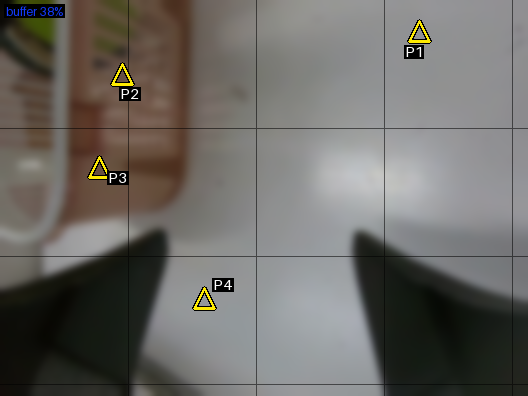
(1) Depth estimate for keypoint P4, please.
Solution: Relative to the camera, keypoint P4 sits at a depth of 41.2 centimeters.
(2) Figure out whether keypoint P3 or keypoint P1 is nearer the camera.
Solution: Keypoint P1 and keypoint P3 differ in depth, and the closer of them is keypoint P1.
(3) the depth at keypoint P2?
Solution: From the viewpoint of this photo, keypoint P2 is 32.7 centimeters away.
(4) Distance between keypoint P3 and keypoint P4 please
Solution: The estimated distance from keypoint P4 to keypoint P3 is 20.5 centimeters.
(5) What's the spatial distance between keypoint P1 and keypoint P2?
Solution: The vector from keypoint P1 to keypoint P2 has a length of 28.1 centimeters.
